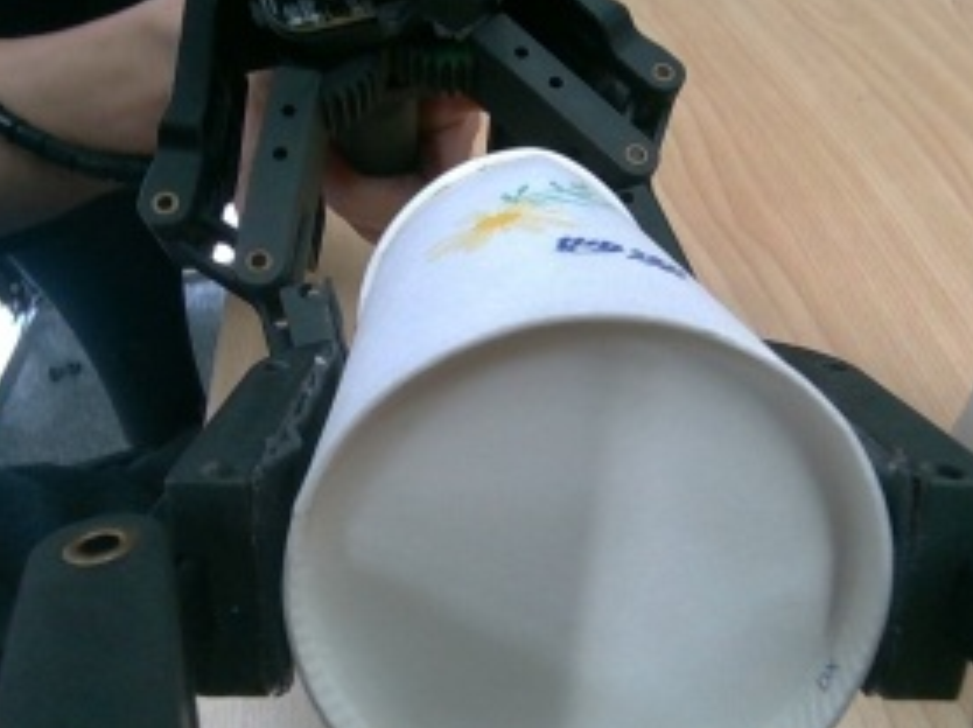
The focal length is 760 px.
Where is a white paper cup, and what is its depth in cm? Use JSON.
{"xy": [589, 572], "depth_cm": 7.0}
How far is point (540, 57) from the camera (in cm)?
16.4
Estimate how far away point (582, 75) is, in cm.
17.2
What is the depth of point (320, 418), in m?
0.09
